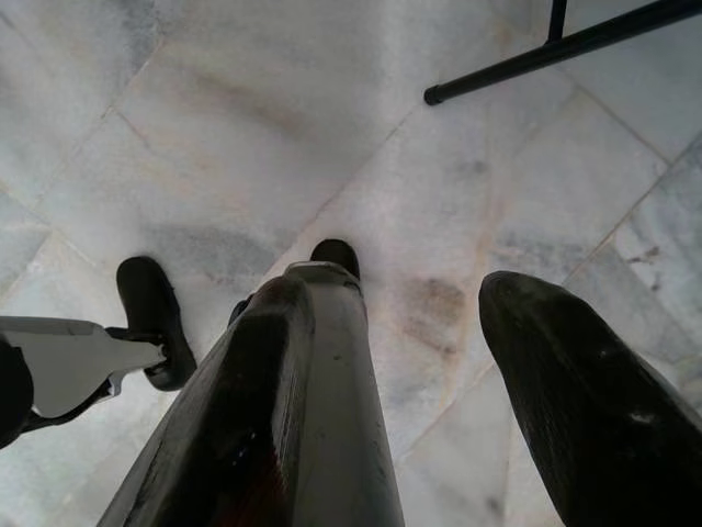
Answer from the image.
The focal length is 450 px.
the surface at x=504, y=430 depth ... 65 centimetres
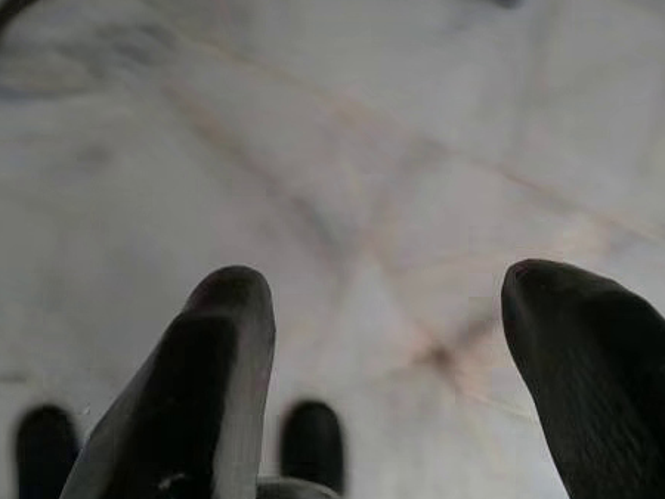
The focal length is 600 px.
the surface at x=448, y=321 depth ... 66 centimetres
